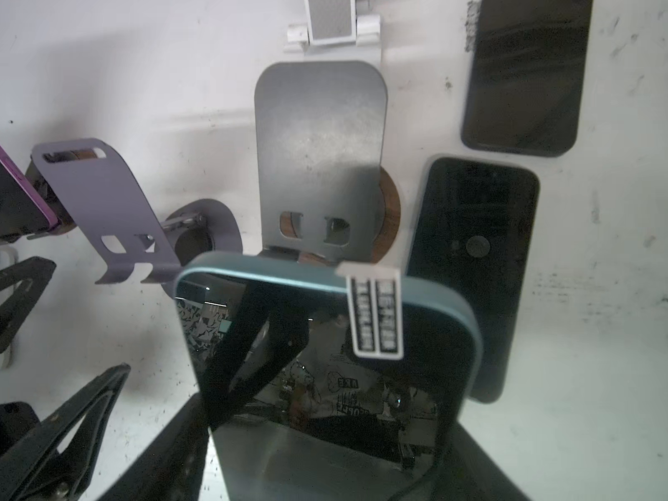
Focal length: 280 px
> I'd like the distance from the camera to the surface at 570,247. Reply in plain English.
That's 19.9 centimeters.
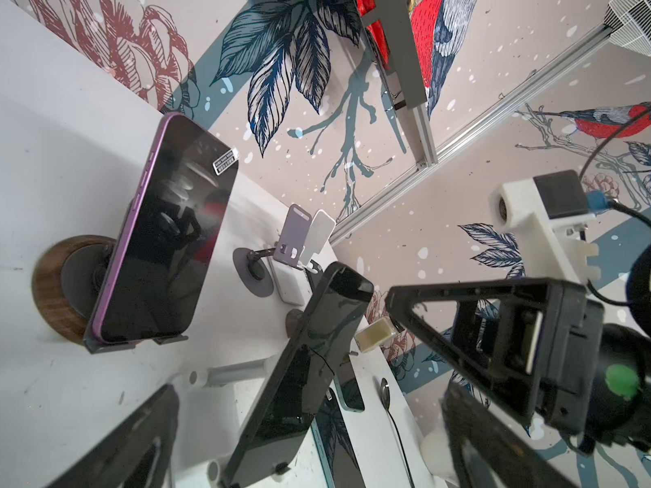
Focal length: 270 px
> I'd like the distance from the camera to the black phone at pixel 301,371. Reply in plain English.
That's 17.9 centimeters.
